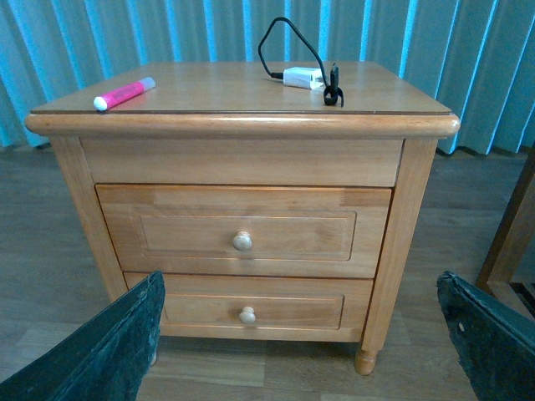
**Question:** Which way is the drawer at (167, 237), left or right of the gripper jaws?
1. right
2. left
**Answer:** 2

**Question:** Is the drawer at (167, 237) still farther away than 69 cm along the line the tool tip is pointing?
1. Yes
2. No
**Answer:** 2

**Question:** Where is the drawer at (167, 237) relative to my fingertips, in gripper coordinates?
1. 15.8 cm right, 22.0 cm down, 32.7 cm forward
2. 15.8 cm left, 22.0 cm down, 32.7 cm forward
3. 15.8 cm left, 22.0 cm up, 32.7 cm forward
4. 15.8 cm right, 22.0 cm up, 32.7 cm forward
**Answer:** 2

